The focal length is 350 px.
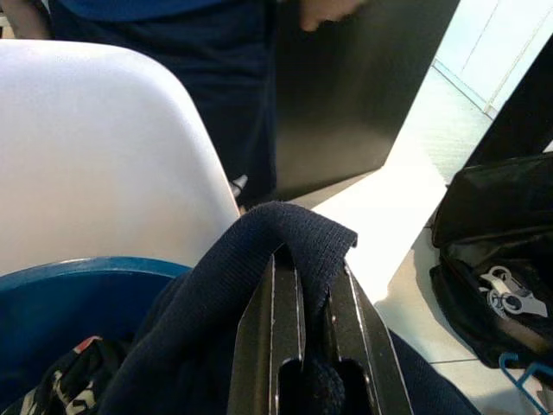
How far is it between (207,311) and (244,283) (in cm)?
1.5

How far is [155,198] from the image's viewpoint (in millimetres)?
326

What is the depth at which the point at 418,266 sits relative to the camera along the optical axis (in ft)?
3.981

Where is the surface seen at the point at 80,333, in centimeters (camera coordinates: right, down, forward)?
(-16.5, 10.6, 29.3)

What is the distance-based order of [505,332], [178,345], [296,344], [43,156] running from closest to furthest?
[296,344]
[178,345]
[43,156]
[505,332]

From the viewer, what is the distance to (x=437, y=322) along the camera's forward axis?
1058 mm

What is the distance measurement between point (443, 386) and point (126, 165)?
28.7 cm

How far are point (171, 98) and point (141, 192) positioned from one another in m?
0.087

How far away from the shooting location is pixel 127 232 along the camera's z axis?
32.6 cm

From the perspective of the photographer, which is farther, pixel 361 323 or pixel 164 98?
pixel 164 98

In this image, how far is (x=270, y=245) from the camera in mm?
98

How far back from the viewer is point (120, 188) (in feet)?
1.020

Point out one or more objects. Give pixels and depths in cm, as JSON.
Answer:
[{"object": "dark navy garment", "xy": [258, 252], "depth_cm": 9.9}]

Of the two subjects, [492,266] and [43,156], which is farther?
[492,266]

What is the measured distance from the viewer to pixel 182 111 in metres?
0.308

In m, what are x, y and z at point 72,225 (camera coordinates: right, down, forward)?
(-0.178, 0.017, 0.303)

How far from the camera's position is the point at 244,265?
99 millimetres

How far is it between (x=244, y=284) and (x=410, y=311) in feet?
3.584
